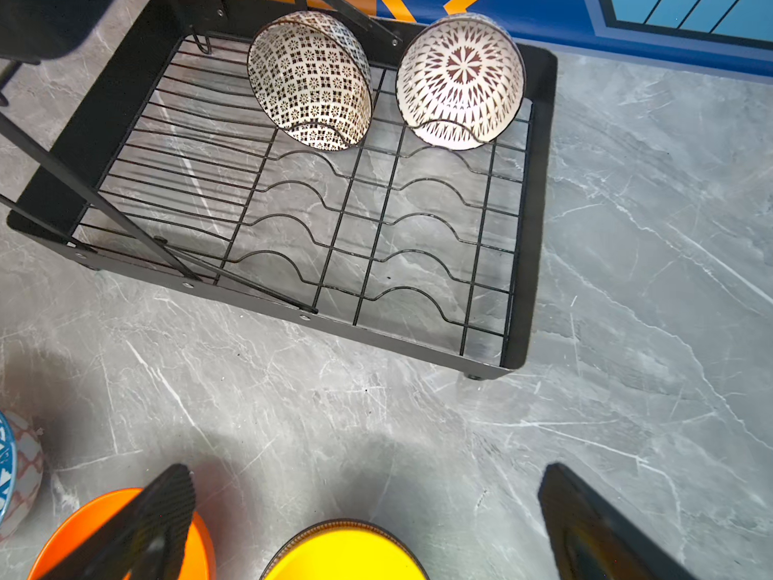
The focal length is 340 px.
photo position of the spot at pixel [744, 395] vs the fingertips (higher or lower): higher
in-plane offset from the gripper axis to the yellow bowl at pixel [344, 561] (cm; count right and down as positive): -2, 15
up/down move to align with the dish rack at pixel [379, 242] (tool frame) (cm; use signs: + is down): 2
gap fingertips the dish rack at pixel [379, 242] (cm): 25
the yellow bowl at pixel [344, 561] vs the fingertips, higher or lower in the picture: lower
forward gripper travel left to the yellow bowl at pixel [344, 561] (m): 0.06
